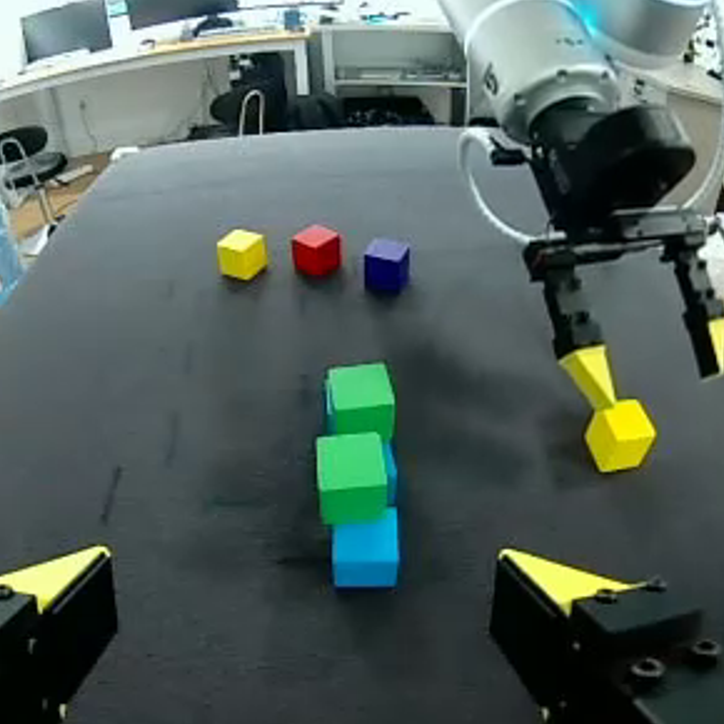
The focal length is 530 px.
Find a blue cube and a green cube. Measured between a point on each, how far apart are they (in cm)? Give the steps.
Blue cube: pixel (368, 543), depth ≈ 23.3 cm
Green cube: pixel (353, 468), depth ≈ 23.2 cm
Gap in the image plane ≈ 3.7 cm
Depth gap = 23.3 − 23.2 = 0.1 cm
Distance = √(gap in the image plane² + depth gap²) = √(3.7² + 0.1²) = 3.7 cm
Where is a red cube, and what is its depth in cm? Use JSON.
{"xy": [318, 248], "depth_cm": 43.1}
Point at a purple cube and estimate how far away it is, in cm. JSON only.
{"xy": [385, 255], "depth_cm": 41.1}
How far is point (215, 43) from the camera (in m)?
2.083
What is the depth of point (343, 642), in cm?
22.7
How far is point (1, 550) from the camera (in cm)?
26.9
